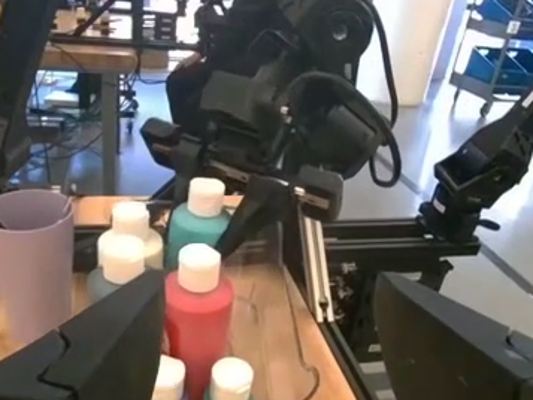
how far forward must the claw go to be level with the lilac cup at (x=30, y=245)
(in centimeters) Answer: about 26.8 cm
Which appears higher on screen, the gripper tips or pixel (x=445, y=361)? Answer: the gripper tips
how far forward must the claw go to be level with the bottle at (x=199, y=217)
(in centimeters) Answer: about 26.3 cm
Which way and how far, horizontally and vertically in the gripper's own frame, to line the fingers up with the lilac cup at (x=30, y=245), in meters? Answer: left by 0.174 m / down by 0.112 m
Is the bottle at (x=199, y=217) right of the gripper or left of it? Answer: left
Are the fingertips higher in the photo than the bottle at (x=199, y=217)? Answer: no
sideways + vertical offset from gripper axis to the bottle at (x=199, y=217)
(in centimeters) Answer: left by 3.3 cm / down by 8.5 cm
